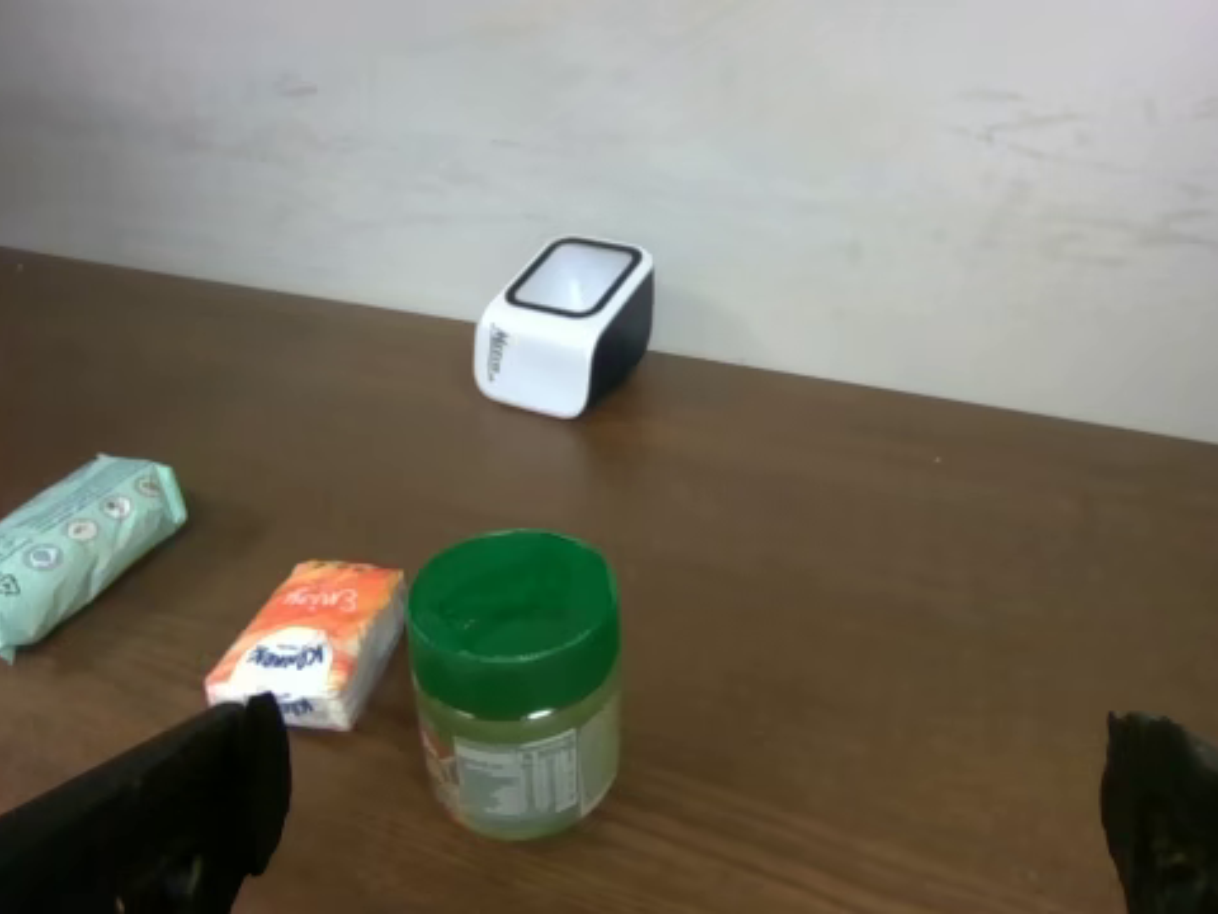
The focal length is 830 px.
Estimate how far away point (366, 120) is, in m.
0.649
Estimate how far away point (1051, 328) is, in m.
0.569
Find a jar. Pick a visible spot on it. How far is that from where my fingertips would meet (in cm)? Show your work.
Where the fingertips would meet: pixel (673, 756), depth: about 9.5 cm
Jar: pixel (516, 605), depth: about 25.0 cm
Forward = object depth - fingertip depth = 25.0 - 9.5 = 15.5 cm
Right of the fingertips: about -4.8 cm
Down from the fingertips: about 1.1 cm
Total distance = sqrt(forward^2 + right^2 + down^2) = sqrt(15.5^2 + (-4.8)^2 + 1.1^2) = 16.3 cm
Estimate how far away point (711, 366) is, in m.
0.647
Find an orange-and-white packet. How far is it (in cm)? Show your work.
Position in the image: (308, 656)
Opposite edges: (252, 624), (387, 659)
Span in pixels = sqrt((387 - 252)^2 + (659 - 624)^2) = 139 px
True span: about 5.4 cm
Distance from the camera = focal length * true span / span in pixels = 830 * 5.4 / 139 = 32.2 cm
